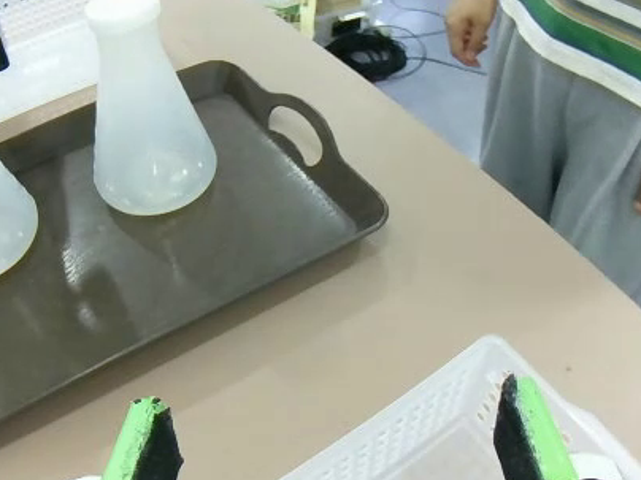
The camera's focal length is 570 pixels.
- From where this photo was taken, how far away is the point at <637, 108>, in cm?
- Roughly 58.8 centimetres
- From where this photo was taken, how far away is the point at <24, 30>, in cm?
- Roughly 67.3 centimetres
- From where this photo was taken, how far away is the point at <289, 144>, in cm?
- Roughly 51.8 centimetres
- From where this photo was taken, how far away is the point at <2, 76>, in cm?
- Roughly 52.3 centimetres
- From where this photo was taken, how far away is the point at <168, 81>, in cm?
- Roughly 40.5 centimetres
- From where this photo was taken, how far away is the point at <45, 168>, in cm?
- Roughly 50.1 centimetres
